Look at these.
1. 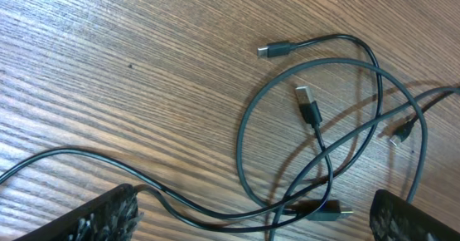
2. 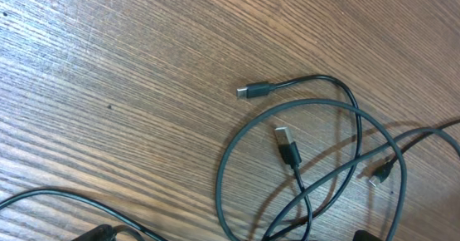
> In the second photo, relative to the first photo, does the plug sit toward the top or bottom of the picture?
bottom
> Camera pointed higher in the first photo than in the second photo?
no
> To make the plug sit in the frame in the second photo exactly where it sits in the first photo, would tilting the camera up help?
no
